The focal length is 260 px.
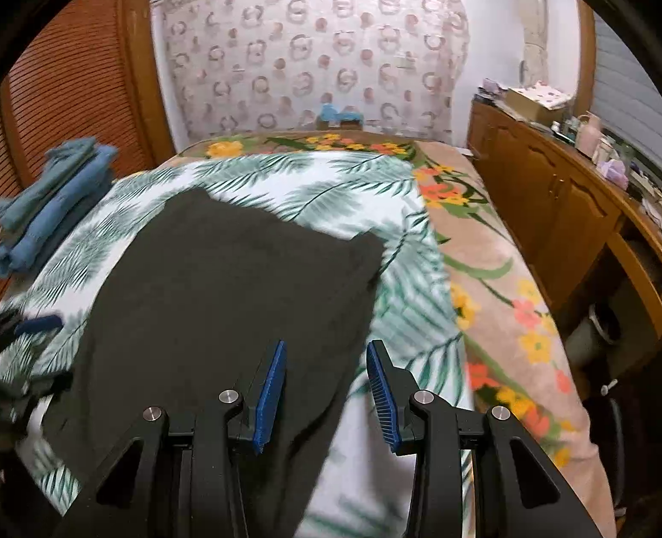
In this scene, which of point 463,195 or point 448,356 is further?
point 463,195

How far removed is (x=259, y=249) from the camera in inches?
8.06

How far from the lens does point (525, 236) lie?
1143 millimetres

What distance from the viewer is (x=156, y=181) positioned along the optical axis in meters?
0.344

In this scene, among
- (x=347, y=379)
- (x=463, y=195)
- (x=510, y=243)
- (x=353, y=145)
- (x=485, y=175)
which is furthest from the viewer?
(x=485, y=175)

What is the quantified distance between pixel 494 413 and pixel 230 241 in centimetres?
20.7

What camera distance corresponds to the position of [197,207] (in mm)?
242

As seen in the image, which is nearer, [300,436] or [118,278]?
[300,436]

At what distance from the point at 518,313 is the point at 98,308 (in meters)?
0.660

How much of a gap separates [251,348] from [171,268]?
0.334 ft

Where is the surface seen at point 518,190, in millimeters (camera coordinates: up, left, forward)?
(440, -999, 1178)

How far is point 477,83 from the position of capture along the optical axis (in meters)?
1.391

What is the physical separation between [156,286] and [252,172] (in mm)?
197

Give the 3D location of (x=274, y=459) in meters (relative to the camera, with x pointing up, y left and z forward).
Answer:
(-0.086, 0.025, 0.101)

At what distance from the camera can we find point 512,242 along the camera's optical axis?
0.657 metres

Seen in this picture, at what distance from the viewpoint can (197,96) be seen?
159.8 centimetres

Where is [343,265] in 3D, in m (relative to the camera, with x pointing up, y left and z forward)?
(0.002, -0.008, 0.191)

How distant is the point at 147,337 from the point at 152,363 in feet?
0.067

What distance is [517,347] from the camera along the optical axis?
41.6 centimetres

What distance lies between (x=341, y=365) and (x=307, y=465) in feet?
0.185

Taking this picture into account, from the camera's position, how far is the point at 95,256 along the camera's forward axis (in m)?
0.233

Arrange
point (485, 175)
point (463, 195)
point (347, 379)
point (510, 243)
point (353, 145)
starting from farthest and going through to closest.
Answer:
1. point (485, 175)
2. point (353, 145)
3. point (463, 195)
4. point (510, 243)
5. point (347, 379)

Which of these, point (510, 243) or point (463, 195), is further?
point (463, 195)
